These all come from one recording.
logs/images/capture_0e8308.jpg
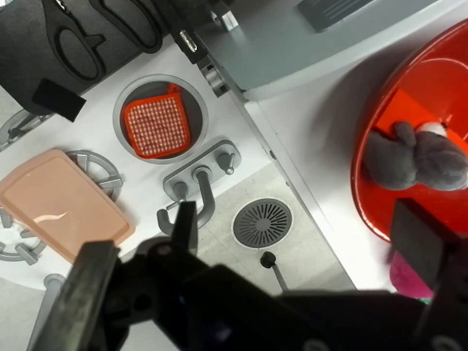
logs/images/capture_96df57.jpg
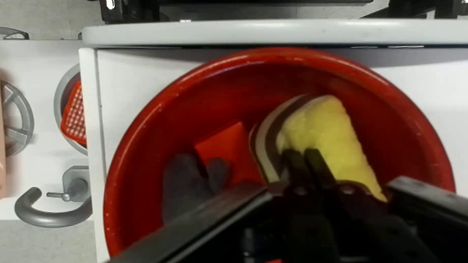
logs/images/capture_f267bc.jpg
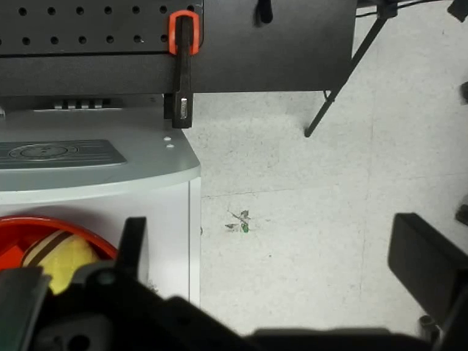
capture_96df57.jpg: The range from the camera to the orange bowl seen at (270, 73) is 173 millimeters.
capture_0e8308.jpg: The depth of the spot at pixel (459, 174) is 213 millimeters.
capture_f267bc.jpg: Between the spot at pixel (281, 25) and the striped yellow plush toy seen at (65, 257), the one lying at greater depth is the spot at pixel (281, 25).
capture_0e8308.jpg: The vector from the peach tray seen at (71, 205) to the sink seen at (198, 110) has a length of 284 millimeters.
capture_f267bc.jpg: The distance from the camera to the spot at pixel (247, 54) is 451 millimeters.
